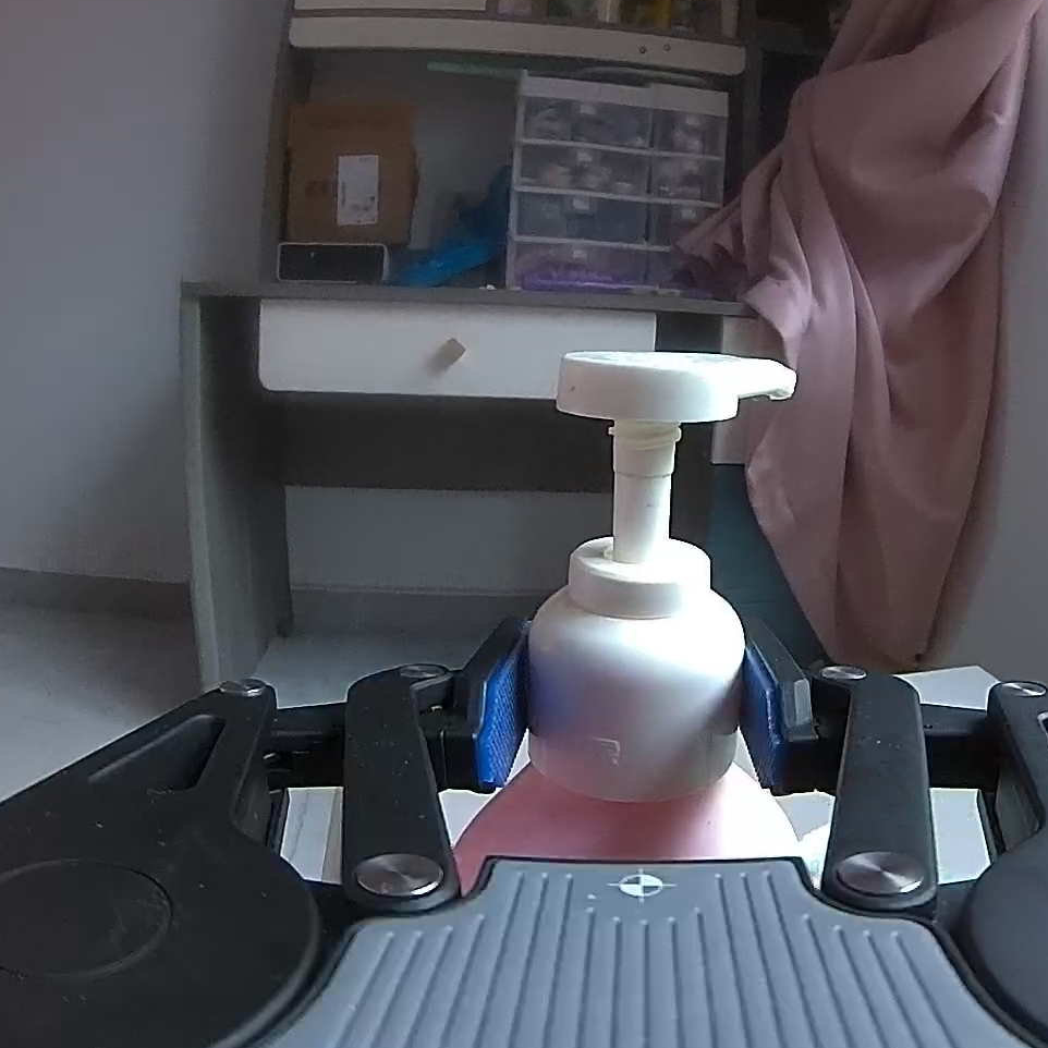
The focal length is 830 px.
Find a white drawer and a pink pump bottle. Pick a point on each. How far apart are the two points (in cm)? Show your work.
White drawer: pixel (360, 349), depth ≈ 121.0 cm
Pink pump bottle: pixel (638, 648), depth ≈ 11.7 cm
Gap in the image plane ≈ 43.5 cm
Depth gap = 121.0 - 11.7 = 109.3 cm
Distance = sqrt(gap in the image plane^2 + depth gap^2) = sqrt(43.5^2 + 109.3^2) = 117.6 cm
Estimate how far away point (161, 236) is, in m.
1.689
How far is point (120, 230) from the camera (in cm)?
166.7
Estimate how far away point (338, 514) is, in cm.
186.9
